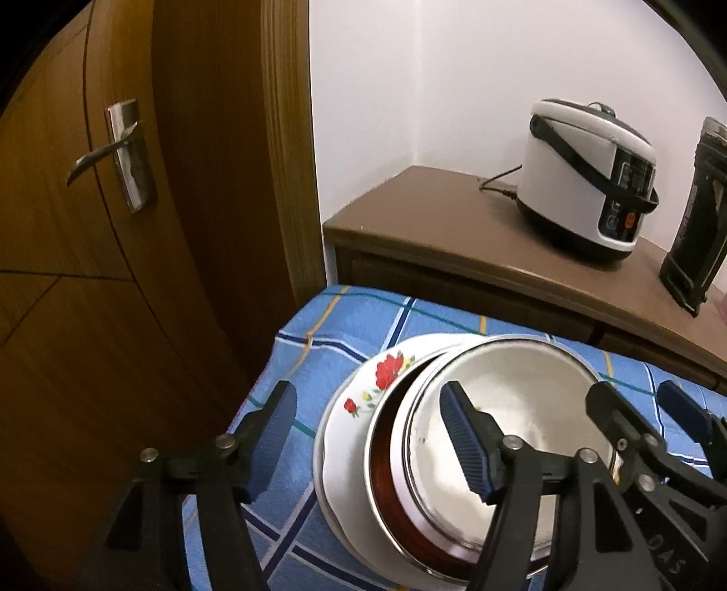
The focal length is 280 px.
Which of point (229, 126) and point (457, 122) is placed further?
point (457, 122)

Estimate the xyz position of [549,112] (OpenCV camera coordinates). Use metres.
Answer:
(0.226, -0.246, 0.219)

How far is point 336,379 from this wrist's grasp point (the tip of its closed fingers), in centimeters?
9.2

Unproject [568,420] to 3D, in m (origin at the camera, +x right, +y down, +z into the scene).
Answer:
(0.113, 0.060, 0.116)

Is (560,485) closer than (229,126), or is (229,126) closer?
(560,485)

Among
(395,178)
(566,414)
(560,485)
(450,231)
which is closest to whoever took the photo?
(560,485)

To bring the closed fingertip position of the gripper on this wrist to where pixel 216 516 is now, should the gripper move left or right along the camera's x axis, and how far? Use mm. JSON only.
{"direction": "left", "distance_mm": 35}

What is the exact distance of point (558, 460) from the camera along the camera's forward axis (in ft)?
0.208

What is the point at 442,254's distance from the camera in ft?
0.969

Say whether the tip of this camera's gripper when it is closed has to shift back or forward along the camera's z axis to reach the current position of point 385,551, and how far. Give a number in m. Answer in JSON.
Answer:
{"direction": "back", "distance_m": 0.029}

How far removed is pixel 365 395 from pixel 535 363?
10.6 cm

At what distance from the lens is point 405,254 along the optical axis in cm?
31.5

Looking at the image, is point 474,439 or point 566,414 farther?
point 566,414

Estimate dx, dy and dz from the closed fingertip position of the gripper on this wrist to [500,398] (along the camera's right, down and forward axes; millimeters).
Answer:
(78, 14, 12)

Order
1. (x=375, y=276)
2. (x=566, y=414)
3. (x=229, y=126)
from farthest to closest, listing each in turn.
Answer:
1. (x=375, y=276)
2. (x=229, y=126)
3. (x=566, y=414)

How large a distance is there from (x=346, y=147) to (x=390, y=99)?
0.179 metres

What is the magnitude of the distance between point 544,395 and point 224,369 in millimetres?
553

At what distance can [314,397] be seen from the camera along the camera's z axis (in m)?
0.207

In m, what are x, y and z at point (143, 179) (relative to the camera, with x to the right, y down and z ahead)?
(-0.293, -0.176, 0.250)

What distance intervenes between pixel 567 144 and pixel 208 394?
707 mm

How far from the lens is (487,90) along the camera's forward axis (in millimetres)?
413

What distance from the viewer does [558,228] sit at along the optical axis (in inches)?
11.12

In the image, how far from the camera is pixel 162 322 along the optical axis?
1.153ft

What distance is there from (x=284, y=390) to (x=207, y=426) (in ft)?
1.731

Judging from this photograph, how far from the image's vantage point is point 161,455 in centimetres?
6.3

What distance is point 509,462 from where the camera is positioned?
6.5cm

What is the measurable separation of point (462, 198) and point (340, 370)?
361mm
